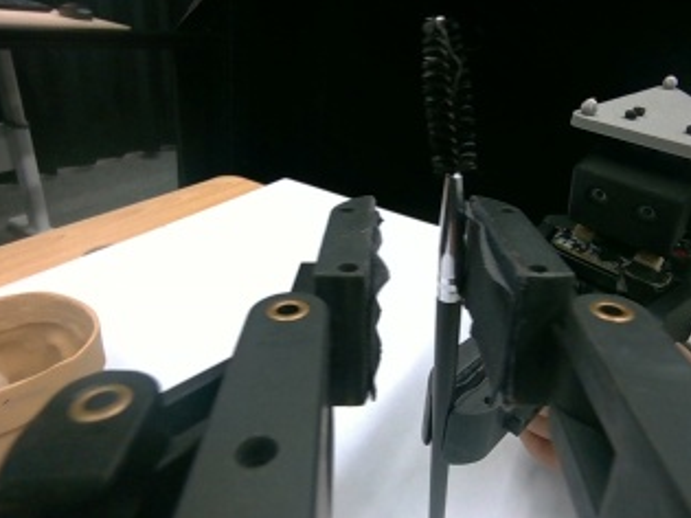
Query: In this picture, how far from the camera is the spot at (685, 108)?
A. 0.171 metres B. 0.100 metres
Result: A.
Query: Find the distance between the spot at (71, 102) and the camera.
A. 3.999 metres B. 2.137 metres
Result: B.
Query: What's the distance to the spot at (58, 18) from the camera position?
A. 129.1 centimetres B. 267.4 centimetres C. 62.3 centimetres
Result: A.
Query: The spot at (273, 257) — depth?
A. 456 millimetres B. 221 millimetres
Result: A.
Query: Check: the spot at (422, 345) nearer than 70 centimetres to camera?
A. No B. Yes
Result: B.
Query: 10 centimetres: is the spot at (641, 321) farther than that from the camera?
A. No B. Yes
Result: A.
